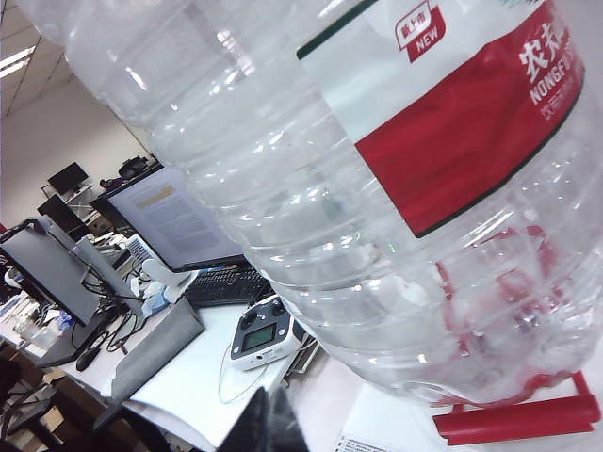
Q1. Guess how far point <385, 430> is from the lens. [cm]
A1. approximately 40.2 cm

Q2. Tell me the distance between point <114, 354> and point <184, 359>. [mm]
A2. approximately 635 mm

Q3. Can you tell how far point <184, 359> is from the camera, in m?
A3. approximately 1.097 m

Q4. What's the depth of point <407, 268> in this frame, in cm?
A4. approximately 21.5 cm

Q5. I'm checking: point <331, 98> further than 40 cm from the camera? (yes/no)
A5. no

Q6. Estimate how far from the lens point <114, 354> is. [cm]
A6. approximately 157.9 cm

